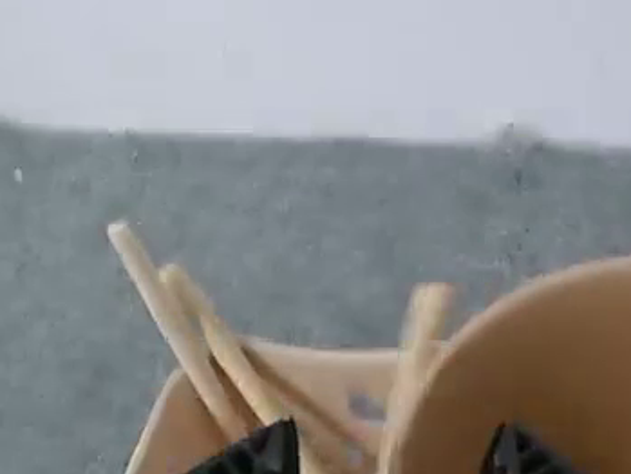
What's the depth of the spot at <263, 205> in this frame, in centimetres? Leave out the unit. 51.1
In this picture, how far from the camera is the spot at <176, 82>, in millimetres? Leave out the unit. 571
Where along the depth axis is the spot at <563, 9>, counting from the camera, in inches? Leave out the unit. 17.0
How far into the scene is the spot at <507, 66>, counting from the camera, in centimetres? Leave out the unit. 46.9
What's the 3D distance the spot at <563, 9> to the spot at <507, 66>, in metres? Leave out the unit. 0.048
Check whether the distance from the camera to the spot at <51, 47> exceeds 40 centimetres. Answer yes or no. yes
